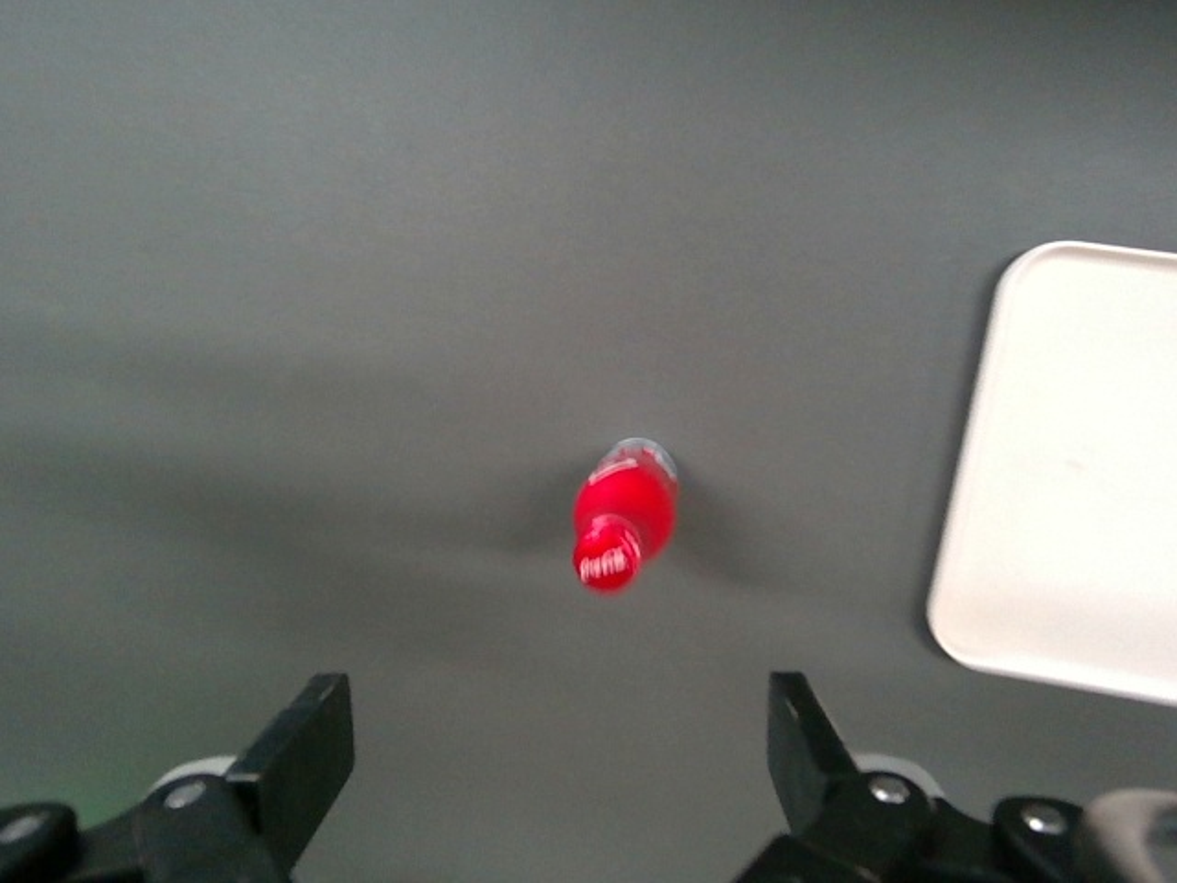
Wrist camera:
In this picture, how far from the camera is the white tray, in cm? 44.4
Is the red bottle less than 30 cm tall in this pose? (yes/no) yes
